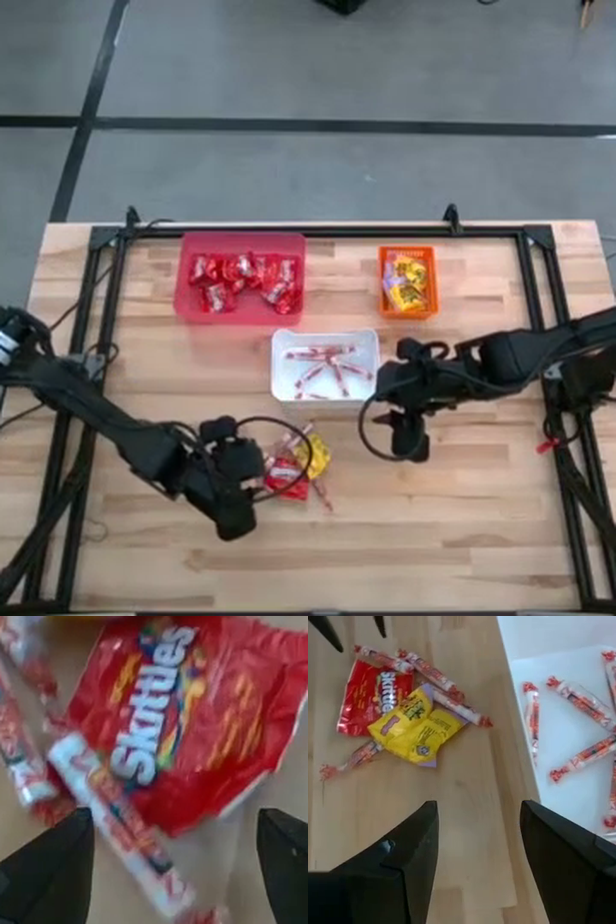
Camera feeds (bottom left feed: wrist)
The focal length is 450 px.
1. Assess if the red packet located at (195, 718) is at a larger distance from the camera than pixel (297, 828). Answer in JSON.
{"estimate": true}
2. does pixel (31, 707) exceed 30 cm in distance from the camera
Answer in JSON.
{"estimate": false}
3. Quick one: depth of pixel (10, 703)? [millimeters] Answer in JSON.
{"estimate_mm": 140}
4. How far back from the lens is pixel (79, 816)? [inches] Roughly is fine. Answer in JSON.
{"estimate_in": 4}
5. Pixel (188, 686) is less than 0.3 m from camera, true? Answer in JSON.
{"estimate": true}
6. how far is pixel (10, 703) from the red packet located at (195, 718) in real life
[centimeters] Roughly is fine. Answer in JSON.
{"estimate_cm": 6}
